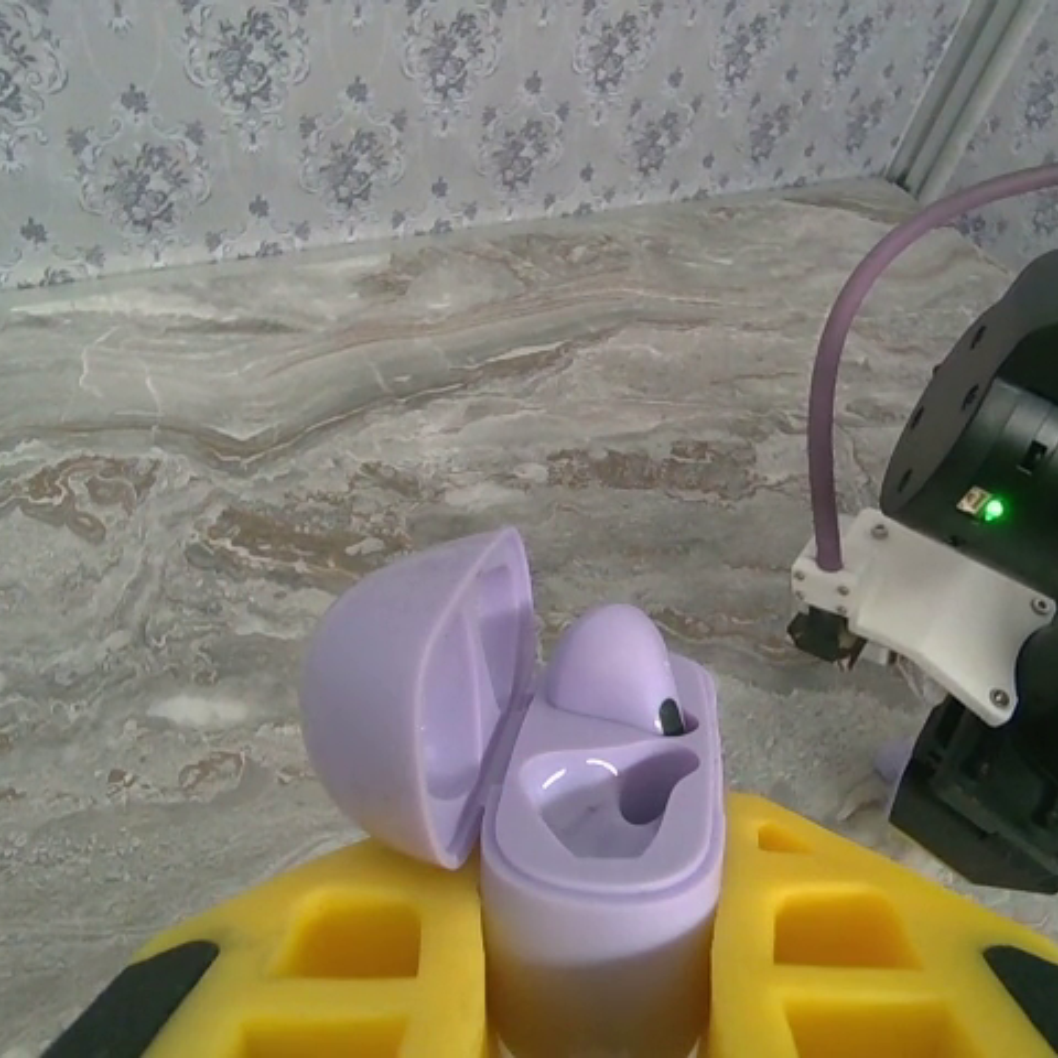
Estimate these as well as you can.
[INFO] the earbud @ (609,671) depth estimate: 8.3 cm.
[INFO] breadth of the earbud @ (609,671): 1.2 cm.
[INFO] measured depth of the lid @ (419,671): 6.6 cm.
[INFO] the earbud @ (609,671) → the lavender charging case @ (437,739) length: 2.0 cm.
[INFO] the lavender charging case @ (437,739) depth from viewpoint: 6.9 cm.
